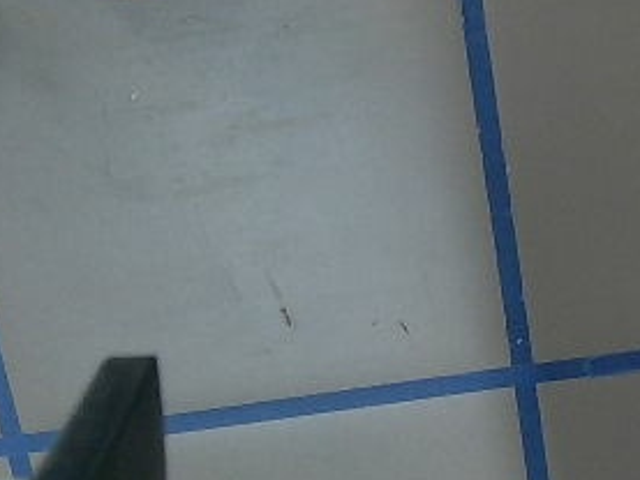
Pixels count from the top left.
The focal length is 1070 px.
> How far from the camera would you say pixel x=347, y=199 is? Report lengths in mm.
458 millimeters
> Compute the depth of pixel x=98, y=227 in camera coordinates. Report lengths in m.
0.472 meters
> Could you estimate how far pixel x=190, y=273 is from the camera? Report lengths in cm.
47.4 centimeters
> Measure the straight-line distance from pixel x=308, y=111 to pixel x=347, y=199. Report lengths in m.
0.041 meters
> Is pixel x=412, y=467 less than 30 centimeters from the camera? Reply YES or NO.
NO
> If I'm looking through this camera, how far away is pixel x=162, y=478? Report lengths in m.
0.144 meters
